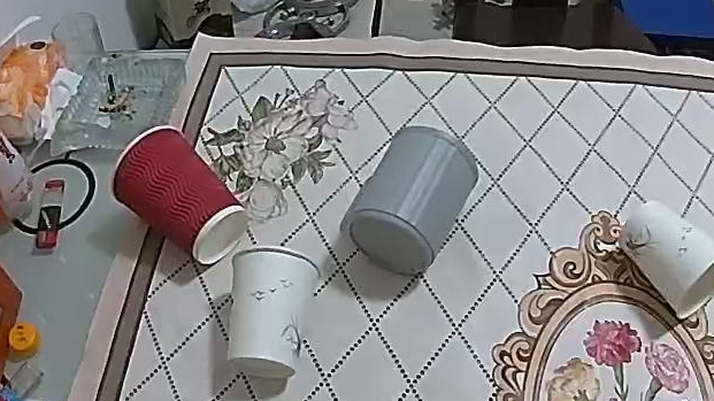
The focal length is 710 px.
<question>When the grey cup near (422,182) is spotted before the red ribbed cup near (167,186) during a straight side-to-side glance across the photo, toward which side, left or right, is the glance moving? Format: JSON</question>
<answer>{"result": "left"}</answer>
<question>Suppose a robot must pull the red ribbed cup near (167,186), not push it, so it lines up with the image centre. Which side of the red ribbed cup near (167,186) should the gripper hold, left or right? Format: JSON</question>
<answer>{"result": "right"}</answer>
